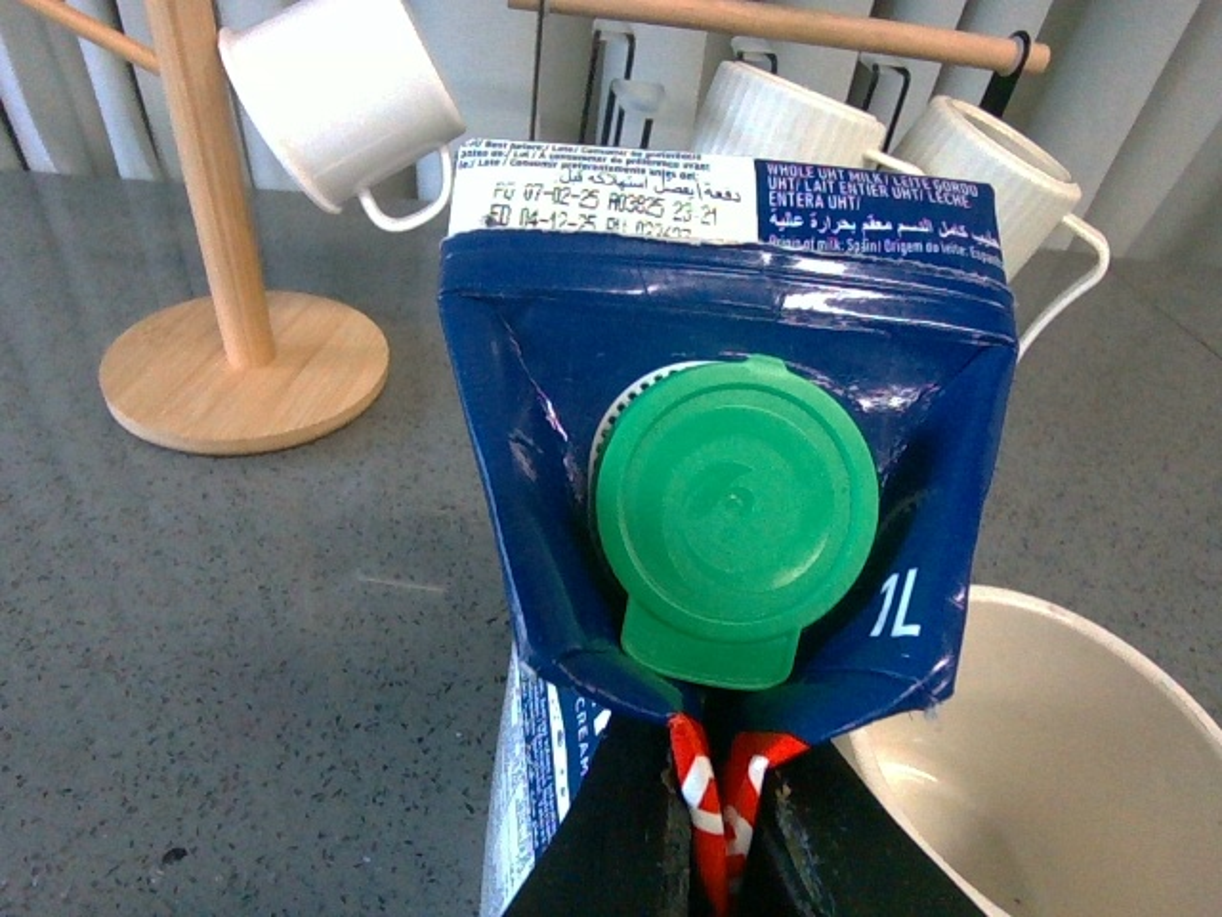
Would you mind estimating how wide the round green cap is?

2.9 cm

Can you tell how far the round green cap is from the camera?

7.8 cm

